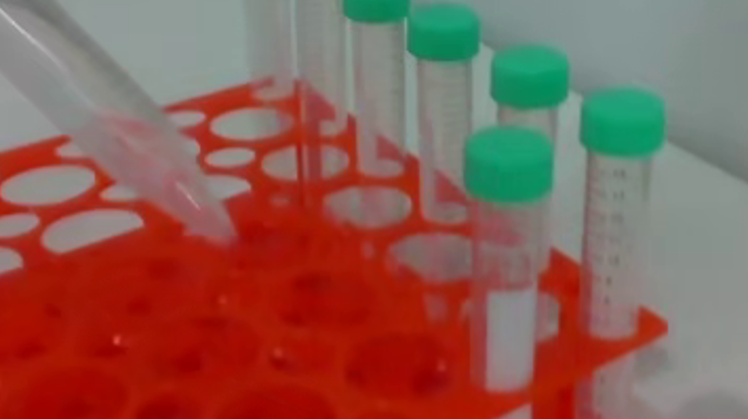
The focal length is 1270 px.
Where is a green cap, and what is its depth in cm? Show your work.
Pixel: (510, 161)
Edge pixels: (464, 165), (553, 165)
Apparent size = 553 - 464 = 89 px
True size ≈ 2.0 cm
Distance from the camera = focal length · true size / apparent size = 1270 · 2.0 / 89 = 28.5 cm
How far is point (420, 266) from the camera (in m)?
0.390
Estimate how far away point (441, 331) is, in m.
0.345
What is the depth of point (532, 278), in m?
0.309
